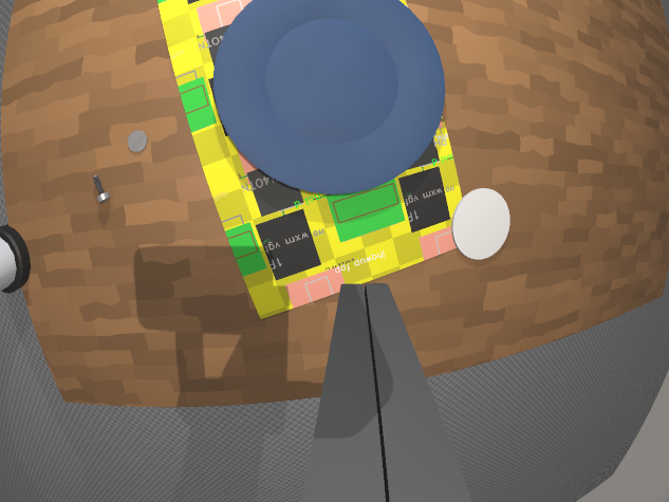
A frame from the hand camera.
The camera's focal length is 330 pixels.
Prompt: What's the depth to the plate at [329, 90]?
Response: 33.4 cm

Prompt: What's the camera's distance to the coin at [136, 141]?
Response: 30.9 cm

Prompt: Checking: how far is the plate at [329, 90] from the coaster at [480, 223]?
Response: 25.3 cm

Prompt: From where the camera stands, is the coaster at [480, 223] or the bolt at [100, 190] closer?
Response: The bolt

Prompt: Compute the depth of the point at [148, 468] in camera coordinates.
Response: 141.8 cm

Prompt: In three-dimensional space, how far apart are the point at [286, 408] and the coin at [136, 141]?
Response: 143.8 cm

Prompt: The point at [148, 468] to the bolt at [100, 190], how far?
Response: 190.6 cm

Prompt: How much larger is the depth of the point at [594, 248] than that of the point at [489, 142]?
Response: 8.9 cm

